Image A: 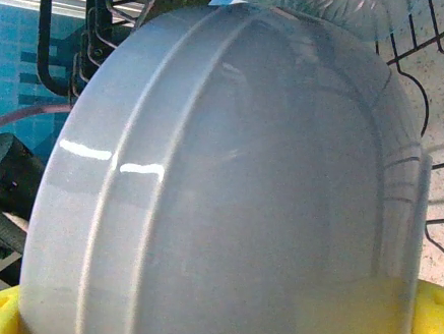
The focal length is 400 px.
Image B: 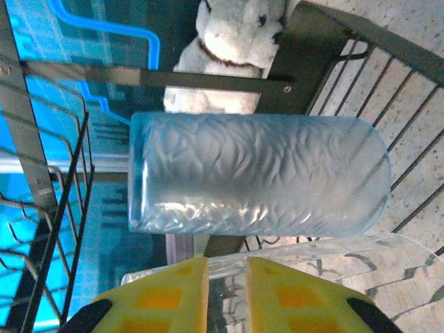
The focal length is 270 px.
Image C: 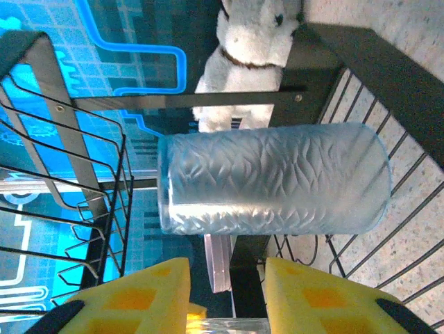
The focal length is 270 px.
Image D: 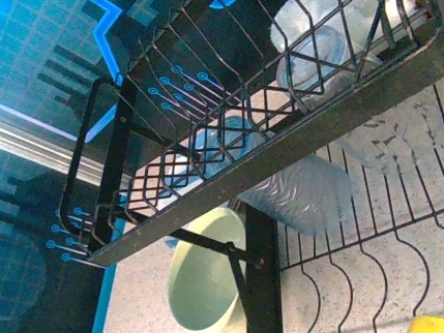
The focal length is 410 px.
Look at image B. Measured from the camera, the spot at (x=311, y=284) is 0.070 meters away.
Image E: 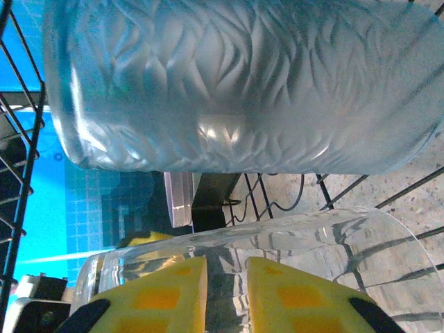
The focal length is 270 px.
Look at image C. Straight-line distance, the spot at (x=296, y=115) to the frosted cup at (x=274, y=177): 0.119 meters.
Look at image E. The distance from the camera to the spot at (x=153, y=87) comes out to 0.084 meters.
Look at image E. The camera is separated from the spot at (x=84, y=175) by 0.908 meters.
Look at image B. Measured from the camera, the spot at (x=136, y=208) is 0.142 meters away.
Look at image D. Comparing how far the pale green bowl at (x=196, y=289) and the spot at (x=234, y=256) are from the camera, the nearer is the spot at (x=234, y=256).
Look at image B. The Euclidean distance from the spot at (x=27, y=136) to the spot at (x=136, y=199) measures 0.116 meters.
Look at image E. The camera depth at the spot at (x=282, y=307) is 0.059 meters.
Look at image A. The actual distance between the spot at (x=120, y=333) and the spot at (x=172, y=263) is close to 0.014 meters.
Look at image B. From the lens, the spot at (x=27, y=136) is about 0.193 meters away.
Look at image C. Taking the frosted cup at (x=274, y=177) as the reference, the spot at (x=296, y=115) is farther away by 0.096 meters.
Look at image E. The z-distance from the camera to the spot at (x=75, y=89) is 0.081 meters.
